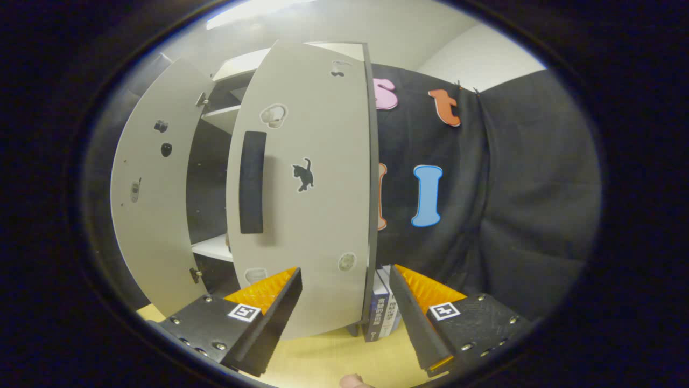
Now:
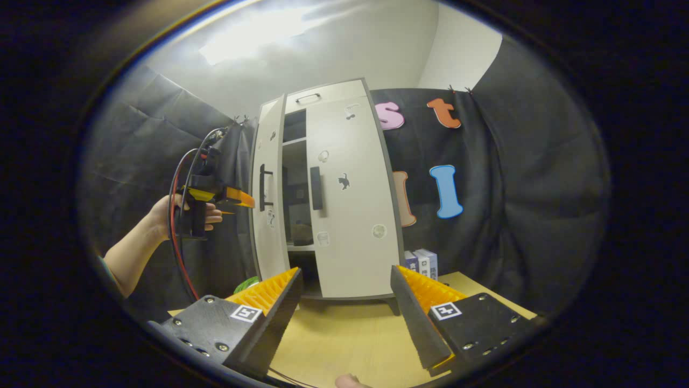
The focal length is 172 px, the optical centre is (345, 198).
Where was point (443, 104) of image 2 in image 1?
[446, 97]
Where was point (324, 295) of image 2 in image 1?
hidden
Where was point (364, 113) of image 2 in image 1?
[356, 78]
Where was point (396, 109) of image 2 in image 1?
[391, 88]
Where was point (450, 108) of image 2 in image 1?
[452, 103]
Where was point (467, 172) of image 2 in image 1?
[454, 178]
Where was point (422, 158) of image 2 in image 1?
[408, 152]
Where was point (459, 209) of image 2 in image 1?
[436, 218]
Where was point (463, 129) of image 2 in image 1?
[461, 130]
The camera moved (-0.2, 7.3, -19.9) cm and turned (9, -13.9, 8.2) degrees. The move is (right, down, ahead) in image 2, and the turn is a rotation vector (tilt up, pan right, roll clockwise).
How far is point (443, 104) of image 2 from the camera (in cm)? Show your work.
Match in image 1: (446, 97)
Lens distortion: too large to triangulate
Estimated depth ≈ 86.2 cm
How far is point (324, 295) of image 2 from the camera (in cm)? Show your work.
Match in image 1: hidden, so can't triangulate
Estimated depth ≈ 47.9 cm
